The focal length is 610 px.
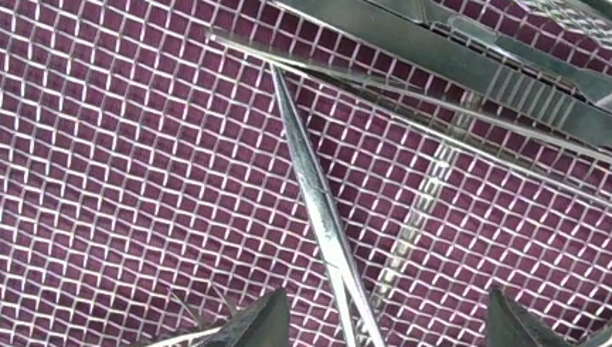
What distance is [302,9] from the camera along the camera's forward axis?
0.15 metres

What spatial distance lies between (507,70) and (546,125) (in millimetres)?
19

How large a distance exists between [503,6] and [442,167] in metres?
0.04

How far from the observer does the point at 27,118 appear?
0.18 metres

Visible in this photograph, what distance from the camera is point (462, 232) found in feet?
0.56

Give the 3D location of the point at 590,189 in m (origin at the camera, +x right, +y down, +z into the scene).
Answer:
(0.080, 0.004, 0.163)

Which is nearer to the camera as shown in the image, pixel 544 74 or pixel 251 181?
pixel 544 74

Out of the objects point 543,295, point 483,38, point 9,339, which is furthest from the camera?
point 9,339

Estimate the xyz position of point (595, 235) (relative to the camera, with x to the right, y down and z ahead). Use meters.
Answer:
(0.084, 0.018, 0.167)

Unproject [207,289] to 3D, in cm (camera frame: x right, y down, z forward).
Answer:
(-2.9, 3.5, 18.5)

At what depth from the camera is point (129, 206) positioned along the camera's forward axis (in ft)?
0.59

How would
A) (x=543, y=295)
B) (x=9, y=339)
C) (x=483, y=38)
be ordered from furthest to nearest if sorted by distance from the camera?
1. (x=9, y=339)
2. (x=543, y=295)
3. (x=483, y=38)

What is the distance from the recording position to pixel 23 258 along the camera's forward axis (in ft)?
0.63

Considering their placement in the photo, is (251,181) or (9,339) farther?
(9,339)

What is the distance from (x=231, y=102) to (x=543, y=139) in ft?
0.27

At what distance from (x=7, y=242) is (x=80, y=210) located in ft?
0.08

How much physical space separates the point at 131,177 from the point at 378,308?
0.262 ft

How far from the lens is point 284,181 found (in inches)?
6.78

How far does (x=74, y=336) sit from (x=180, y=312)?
36mm

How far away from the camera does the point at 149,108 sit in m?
0.17

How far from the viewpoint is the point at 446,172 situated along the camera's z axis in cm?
16.6

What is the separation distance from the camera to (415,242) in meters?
0.17

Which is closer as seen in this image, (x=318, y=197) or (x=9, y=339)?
(x=318, y=197)
